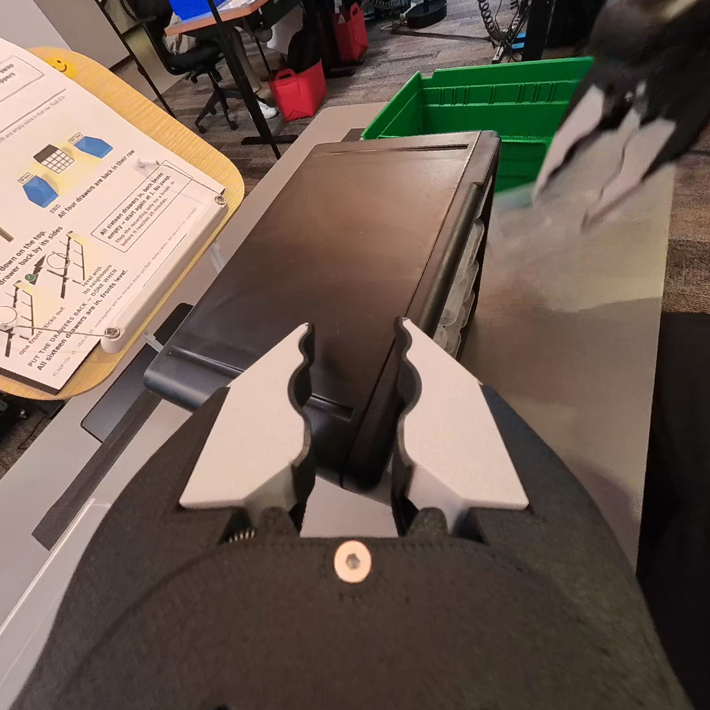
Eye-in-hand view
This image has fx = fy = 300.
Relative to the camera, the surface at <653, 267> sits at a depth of 362 millimeters.
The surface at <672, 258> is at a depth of 1071 millimeters.
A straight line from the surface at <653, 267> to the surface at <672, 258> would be 1081 millimeters long.
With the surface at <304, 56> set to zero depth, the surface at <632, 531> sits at -2018 millimeters.
